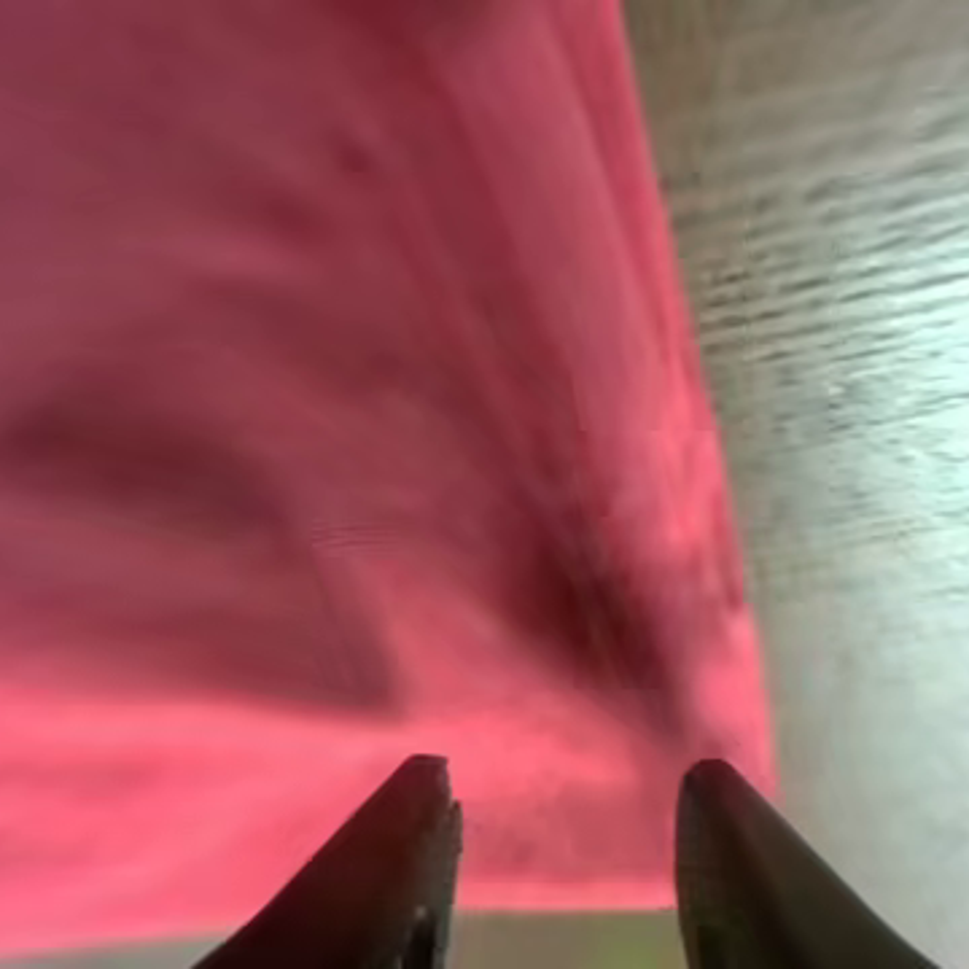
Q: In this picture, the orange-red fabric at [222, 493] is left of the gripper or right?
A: Left
